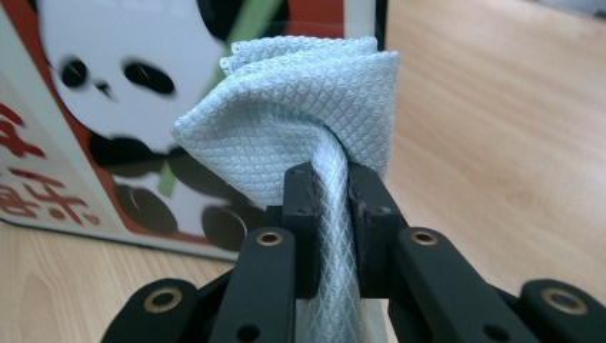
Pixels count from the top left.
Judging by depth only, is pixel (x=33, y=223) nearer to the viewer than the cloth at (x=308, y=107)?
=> No
